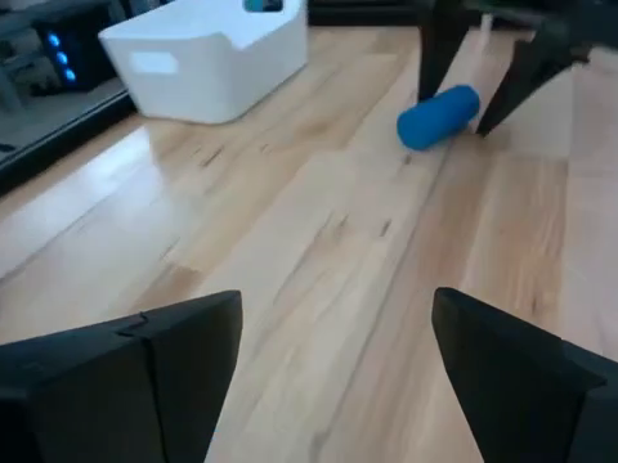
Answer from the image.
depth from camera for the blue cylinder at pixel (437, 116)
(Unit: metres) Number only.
0.307
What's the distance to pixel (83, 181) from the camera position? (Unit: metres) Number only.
0.339
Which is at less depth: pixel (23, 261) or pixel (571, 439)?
pixel (571, 439)
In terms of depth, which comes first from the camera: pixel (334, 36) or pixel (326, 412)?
pixel (326, 412)
